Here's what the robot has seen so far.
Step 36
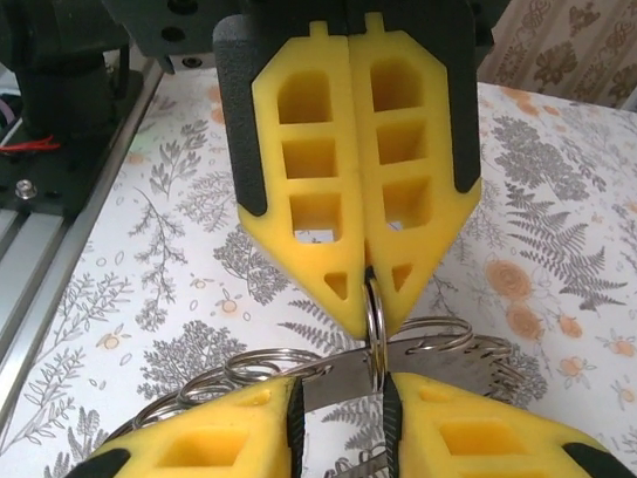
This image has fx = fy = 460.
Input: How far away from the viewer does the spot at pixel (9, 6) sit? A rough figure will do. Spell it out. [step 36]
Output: Two hundred eighty millimetres
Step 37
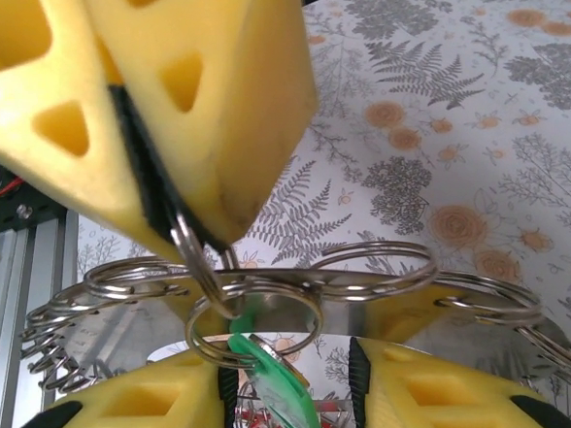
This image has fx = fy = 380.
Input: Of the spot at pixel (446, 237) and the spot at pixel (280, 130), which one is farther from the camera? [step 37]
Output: The spot at pixel (446, 237)
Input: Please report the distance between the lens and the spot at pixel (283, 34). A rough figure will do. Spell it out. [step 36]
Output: Eighty-eight millimetres
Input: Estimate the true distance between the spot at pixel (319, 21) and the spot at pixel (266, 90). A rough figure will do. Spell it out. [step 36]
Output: Eighteen millimetres
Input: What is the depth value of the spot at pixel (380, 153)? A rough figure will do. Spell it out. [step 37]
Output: Three hundred fifty-three millimetres
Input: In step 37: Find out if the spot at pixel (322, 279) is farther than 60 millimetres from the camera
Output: Yes
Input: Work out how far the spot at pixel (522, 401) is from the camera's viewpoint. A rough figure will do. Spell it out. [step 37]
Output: Sixty millimetres
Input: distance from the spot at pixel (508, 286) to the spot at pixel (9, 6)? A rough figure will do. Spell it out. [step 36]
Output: Three hundred ninety-seven millimetres
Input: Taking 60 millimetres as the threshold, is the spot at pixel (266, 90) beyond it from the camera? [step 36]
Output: Yes
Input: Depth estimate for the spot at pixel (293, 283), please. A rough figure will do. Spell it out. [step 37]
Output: Eighty millimetres
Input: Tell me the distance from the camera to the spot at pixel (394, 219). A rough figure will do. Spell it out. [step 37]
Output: Three hundred eight millimetres
